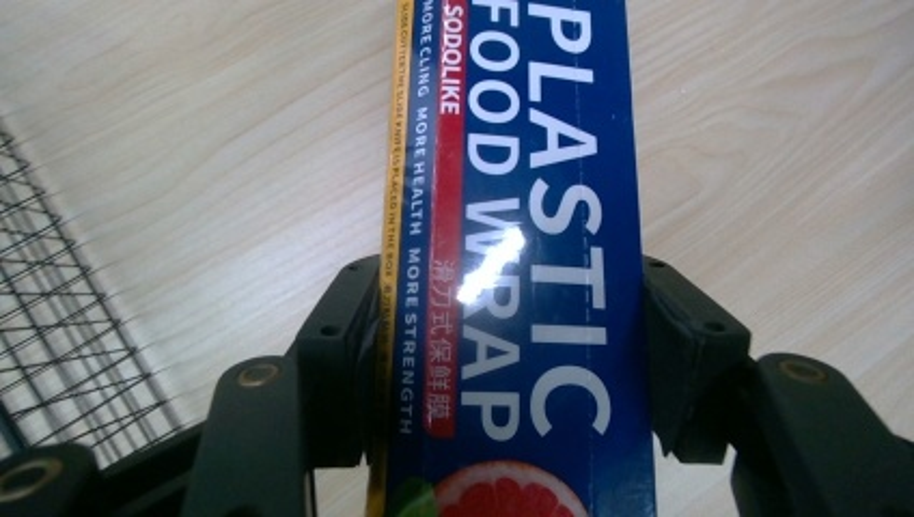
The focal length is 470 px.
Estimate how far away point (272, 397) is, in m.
0.06
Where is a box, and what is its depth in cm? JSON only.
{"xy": [516, 436], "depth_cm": 7.8}
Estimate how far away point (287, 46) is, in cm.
21.6
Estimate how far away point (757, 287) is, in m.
0.23
